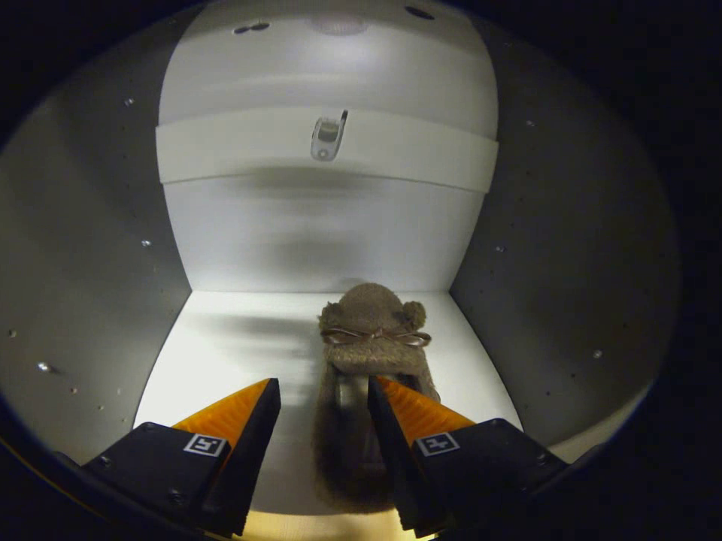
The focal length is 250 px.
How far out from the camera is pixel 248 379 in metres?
0.17

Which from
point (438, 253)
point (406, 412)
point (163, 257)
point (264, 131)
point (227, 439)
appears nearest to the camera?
point (227, 439)

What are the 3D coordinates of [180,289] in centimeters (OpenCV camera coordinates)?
(-20.3, 2.3, 22.4)

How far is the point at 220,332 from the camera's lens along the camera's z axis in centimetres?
21.0

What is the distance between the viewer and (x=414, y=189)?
0.731ft

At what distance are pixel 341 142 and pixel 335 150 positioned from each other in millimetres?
10

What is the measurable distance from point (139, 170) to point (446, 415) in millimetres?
292

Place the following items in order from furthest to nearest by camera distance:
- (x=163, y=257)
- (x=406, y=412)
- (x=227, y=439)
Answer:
(x=163, y=257), (x=406, y=412), (x=227, y=439)

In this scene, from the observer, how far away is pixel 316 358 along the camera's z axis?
0.663ft

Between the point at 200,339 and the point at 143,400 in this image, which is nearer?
the point at 143,400

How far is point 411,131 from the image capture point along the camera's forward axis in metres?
0.18

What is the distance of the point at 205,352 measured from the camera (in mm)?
184

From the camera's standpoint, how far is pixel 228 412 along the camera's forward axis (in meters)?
0.08

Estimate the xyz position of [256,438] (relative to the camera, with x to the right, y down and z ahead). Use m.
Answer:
(-0.042, 0.082, 0.074)

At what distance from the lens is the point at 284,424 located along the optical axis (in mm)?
139

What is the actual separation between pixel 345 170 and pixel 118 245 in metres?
0.21

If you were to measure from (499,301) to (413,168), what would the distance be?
0.17m

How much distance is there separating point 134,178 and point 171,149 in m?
0.05

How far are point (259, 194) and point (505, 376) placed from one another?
30.9 centimetres

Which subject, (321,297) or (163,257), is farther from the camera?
(321,297)

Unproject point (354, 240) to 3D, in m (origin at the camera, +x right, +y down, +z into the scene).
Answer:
(-0.006, -0.035, 0.250)

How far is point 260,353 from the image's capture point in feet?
0.65
